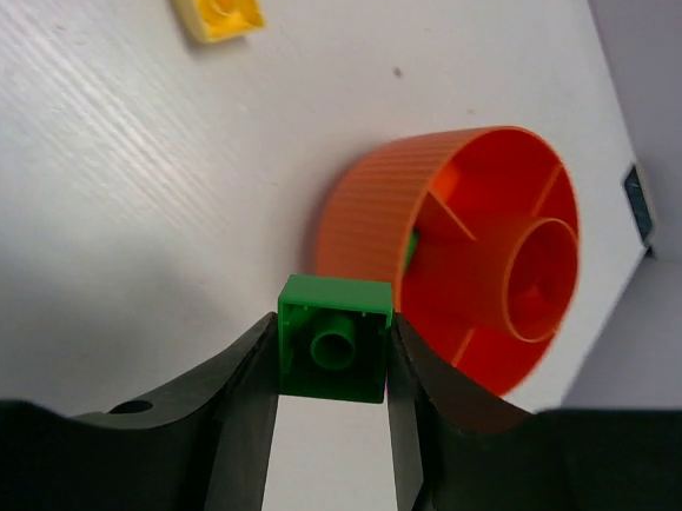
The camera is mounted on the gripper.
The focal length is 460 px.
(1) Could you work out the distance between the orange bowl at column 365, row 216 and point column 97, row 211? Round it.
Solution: Straight line: 13 cm.
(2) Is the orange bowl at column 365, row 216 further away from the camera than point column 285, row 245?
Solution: No
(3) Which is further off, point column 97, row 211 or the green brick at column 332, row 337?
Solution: point column 97, row 211
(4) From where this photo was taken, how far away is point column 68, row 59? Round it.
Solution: 20 cm or so.
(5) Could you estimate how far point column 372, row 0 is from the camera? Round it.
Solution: 28 cm, roughly.
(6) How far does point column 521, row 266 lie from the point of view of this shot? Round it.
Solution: About 25 cm from the camera.
